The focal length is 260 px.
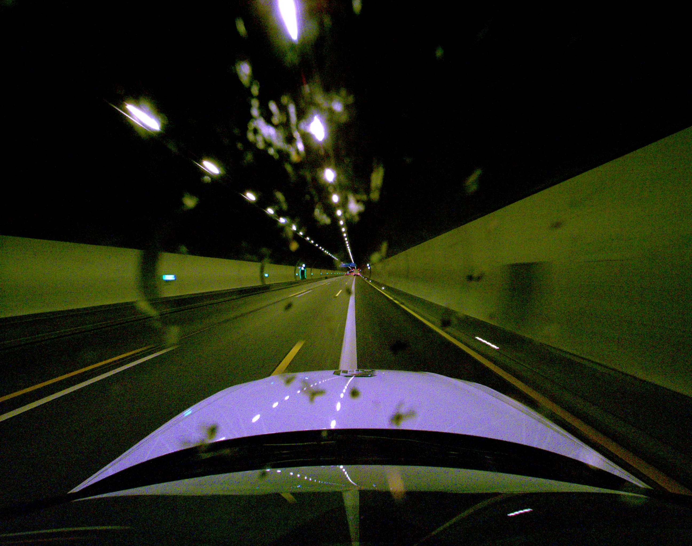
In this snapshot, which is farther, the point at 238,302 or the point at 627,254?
the point at 238,302

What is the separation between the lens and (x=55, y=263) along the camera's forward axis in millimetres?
11174

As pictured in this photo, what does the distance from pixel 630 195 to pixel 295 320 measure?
25.6ft

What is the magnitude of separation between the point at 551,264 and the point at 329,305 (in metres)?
8.73

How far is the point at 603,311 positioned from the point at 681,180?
1916mm

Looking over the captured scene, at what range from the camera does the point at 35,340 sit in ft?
19.8

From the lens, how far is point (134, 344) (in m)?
5.63

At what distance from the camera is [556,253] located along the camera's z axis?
4991 millimetres

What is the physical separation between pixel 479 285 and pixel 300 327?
557 cm

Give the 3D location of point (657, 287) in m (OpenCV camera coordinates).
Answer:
(3.93, 0.20, 3.32)

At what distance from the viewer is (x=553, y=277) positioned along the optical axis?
507 centimetres

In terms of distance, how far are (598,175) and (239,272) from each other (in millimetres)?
30034

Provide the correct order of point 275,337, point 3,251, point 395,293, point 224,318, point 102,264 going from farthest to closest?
point 395,293 → point 102,264 → point 3,251 → point 224,318 → point 275,337

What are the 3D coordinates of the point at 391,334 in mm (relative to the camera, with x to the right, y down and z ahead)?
(993, 1524, 6341)

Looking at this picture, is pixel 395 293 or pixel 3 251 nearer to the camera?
pixel 3 251

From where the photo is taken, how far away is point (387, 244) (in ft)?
81.5

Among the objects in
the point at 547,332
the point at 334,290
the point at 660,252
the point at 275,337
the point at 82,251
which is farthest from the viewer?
the point at 334,290

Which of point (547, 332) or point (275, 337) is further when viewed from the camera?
point (275, 337)

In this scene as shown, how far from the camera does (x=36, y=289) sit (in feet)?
34.5

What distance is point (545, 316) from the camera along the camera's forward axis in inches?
200

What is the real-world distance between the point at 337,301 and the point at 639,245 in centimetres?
1165

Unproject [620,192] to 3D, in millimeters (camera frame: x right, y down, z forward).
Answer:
(3868, -1128, 3722)

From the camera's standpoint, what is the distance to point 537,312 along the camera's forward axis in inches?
211
